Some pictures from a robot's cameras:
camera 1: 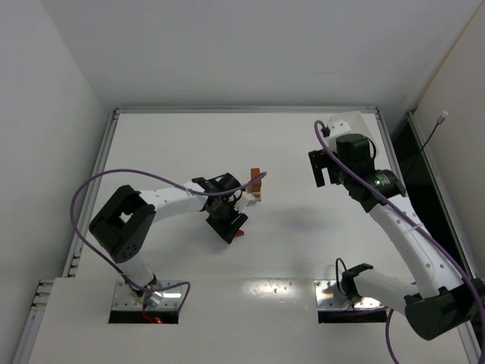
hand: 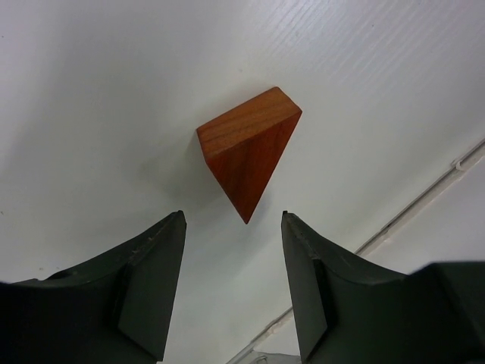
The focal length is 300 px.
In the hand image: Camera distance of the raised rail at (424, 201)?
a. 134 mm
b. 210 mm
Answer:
b
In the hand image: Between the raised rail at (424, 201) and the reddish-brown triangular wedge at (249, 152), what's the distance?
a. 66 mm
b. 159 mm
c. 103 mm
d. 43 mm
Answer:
b
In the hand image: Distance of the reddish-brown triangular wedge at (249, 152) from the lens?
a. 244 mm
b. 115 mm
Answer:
b
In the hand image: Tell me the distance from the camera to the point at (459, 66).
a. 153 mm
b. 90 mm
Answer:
a
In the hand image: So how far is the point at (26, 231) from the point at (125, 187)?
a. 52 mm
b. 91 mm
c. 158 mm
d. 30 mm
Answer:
a
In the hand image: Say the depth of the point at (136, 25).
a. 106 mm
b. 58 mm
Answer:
a
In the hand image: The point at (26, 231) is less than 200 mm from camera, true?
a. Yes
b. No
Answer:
a
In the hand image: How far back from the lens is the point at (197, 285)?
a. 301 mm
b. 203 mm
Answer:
b
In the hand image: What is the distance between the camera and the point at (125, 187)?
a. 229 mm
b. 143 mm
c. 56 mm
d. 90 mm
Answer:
b
